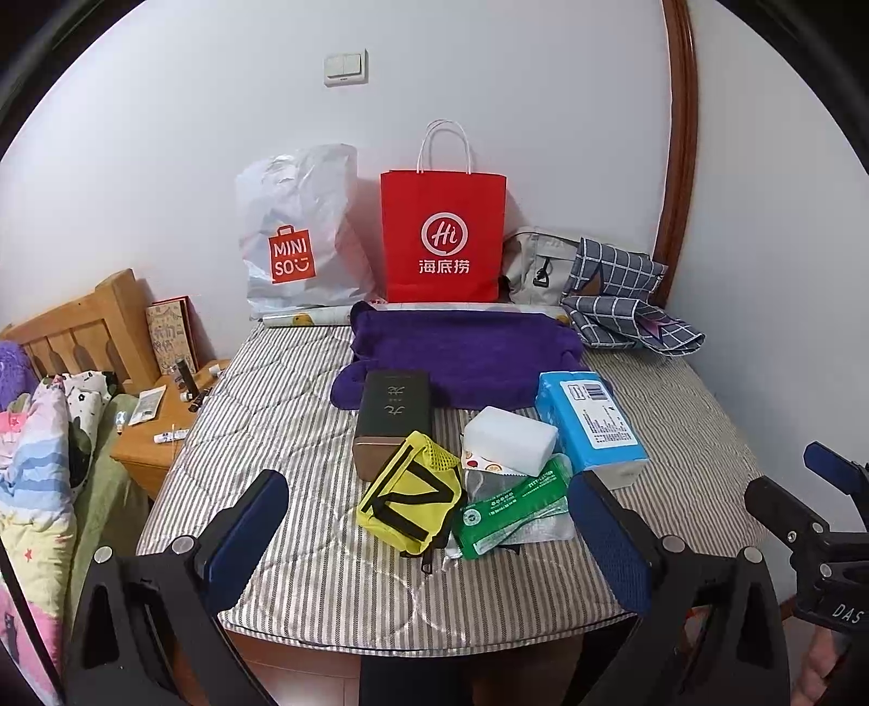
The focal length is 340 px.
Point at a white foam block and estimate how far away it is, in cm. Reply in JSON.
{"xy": [511, 440], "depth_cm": 29.1}
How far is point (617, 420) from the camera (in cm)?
34.6
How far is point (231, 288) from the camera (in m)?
0.717
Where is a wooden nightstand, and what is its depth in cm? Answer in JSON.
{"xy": [155, 464], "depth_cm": 53.0}
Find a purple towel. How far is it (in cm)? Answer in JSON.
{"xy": [481, 359], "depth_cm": 52.5}
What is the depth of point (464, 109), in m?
0.520
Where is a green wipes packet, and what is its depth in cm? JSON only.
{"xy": [484, 523], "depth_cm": 28.6}
